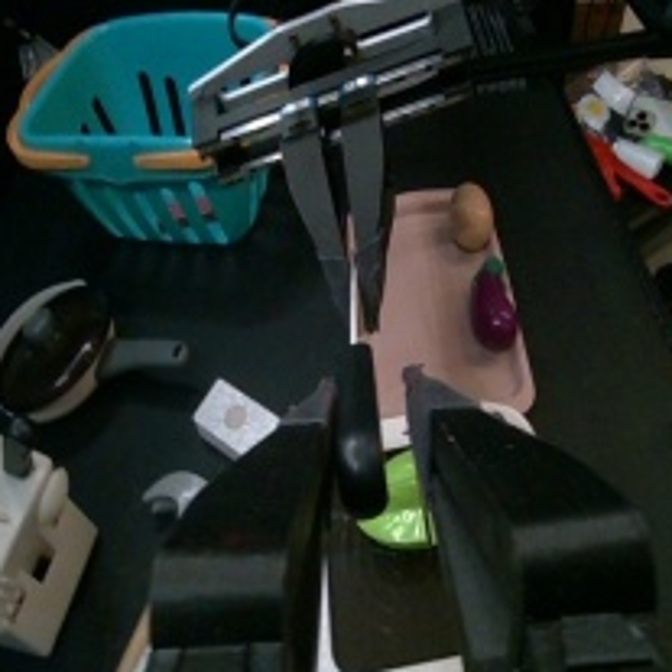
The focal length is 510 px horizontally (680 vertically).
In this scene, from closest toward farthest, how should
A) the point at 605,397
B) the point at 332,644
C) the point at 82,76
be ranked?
the point at 332,644 < the point at 605,397 < the point at 82,76

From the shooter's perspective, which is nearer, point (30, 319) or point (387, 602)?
point (387, 602)

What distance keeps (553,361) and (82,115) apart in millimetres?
537

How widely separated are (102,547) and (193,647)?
1.260 feet

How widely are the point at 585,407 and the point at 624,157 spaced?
1.643 feet

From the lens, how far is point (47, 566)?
350 mm

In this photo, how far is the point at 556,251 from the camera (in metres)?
0.490

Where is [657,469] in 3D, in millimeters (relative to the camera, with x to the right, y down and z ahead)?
(242, 75, 373)

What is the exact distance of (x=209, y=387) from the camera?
1.545ft

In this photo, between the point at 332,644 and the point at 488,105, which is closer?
the point at 332,644

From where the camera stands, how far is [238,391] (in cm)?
43.8

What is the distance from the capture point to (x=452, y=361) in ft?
1.457

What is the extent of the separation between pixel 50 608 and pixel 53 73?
42.0cm

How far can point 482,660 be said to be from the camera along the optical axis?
0.101 metres

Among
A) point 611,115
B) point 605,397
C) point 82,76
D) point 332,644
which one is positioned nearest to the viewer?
point 332,644

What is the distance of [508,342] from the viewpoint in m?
0.426

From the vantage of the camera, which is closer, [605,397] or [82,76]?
[605,397]

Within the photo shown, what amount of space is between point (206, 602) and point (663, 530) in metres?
0.384

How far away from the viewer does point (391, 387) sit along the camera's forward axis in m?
0.440

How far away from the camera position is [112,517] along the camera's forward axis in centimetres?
41.9

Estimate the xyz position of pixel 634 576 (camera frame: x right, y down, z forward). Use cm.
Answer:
(4.3, 2.6, 7.1)

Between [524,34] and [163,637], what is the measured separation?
785mm

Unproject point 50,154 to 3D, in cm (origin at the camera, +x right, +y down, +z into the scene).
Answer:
(-26.6, -12.8, 47.8)
